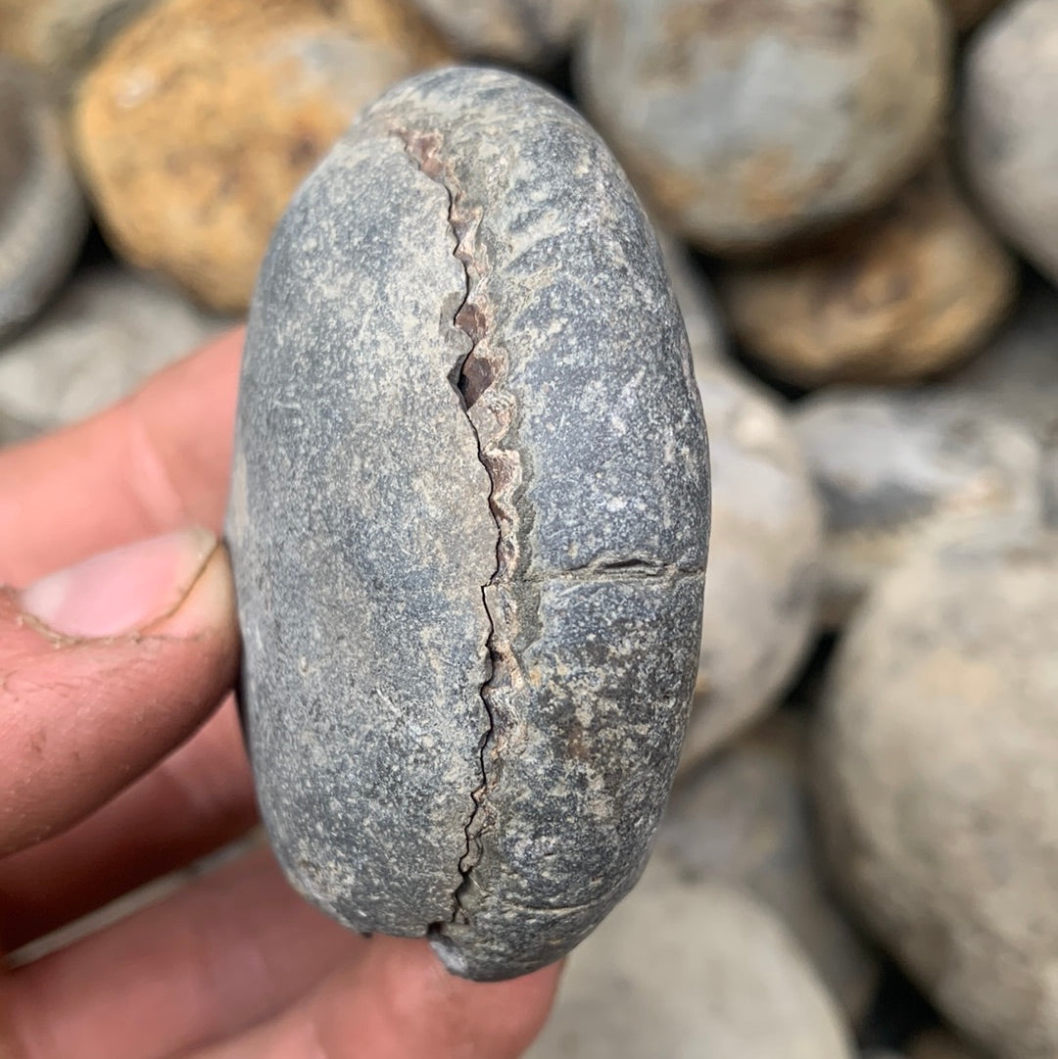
Which lies at a shorter distance from the camera: the beige rock at (x=751, y=561) or the tan pebble at (x=879, y=295)? Answer in a sentence.
Answer:
For the beige rock at (x=751, y=561) versus the tan pebble at (x=879, y=295), closer to the camera is the beige rock.
i need the depth for the gray oval stone at (x=469, y=525)
Give it in cm. Round it. Answer in a sentence.
Answer:
The picture puts the gray oval stone at (x=469, y=525) at a depth of 12 cm.
From where this photo was taken, how far away is the spot at pixel (x=750, y=307) in cm? Round it. Answer in a sentence.
Answer:
The picture puts the spot at pixel (x=750, y=307) at a depth of 28 cm.
Please compute the straight-line distance between the beige rock at (x=751, y=561) and the tan pebble at (x=879, y=295). Give it in cm. Round it. Answer in a sentence.
Answer:
distance from the beige rock at (x=751, y=561) to the tan pebble at (x=879, y=295) is roughly 7 cm
How far is the spot at pixel (x=619, y=232) from where the picture was taken in cm? Round it. Answer in a sentence.
Answer:
The camera sees the spot at pixel (x=619, y=232) at a depth of 12 cm.
More than 6.2 cm between the camera and the spot at pixel (x=409, y=880)? Return a boolean.
Answer:
True
